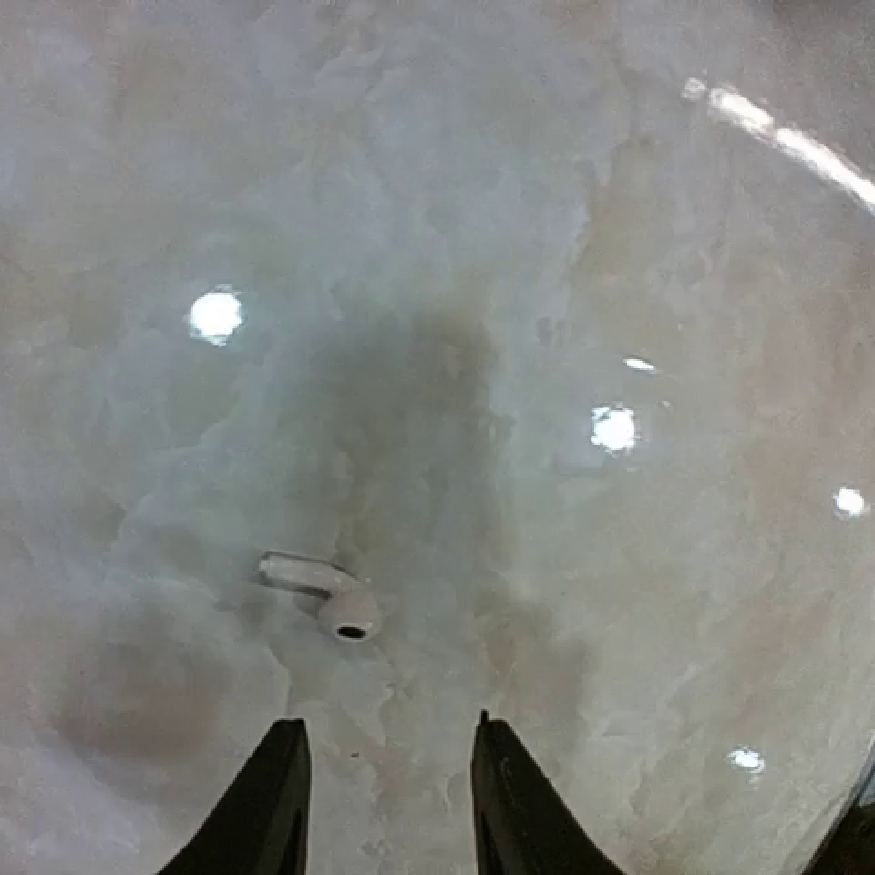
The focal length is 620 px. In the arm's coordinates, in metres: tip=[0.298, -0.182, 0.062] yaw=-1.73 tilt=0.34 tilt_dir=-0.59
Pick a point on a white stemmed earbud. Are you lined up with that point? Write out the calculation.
White stemmed earbud: at (350, 615)
Where the gripper would land: (354, 603)
Error right in the picture ≈ -0.001 m
Error up in the picture ≈ -0.003 m
Picture right, in the arm's axes = (cos(yaw), sin(yaw)) = (cos(-1.73), sin(-1.73)) = (-0.159, -0.987)
Picture up, in the arm's axes = (-sin(yaw), cos(yaw)) = (0.987, -0.159)
Move = error right · picture right + error up · picture up = -0.001 · (-0.159, -0.987) + (-0.003) · (0.987, -0.159) = (-0.003, 0.001) m
Target = tip + move = (0.298, -0.182) + (-0.003, 0.001) = (0.295, -0.181) m
Length of the move = √((-0.003)² + 0.001²) = 0.003 m
Lined up (within 0.02 m)? 0.003 < 0.02, so yes
